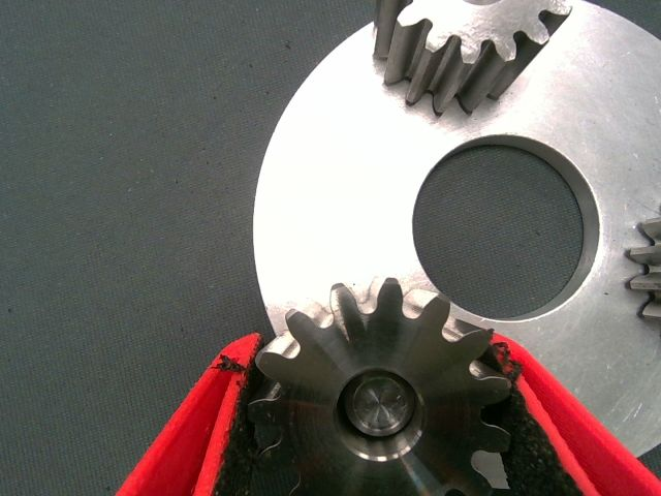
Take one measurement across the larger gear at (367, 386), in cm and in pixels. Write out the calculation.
Actual size ≈ 4.5 cm
Endpoints: (272, 386), (509, 386)
Apparent size = 509 - 272 = 237 px
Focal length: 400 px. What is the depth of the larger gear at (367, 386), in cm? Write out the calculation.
Depth = focal length · actual size / apparent size = 400 · 4.5 / 237 = 7.6 cm
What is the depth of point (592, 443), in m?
0.063
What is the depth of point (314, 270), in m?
0.108
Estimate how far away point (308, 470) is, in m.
0.072
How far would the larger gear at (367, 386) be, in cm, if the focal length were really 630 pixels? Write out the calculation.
Depth = focal length · actual size / apparent size = 630 · 4.5 / 237 = 12.0 cm
